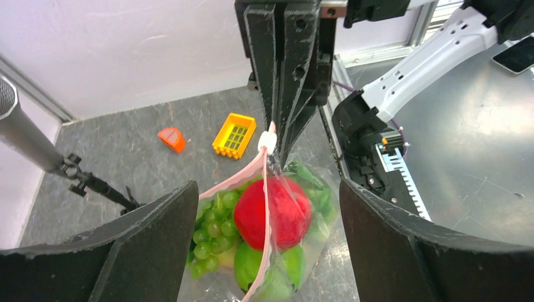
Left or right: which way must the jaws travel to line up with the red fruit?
For the red fruit, it's right.
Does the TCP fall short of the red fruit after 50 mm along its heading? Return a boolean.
false
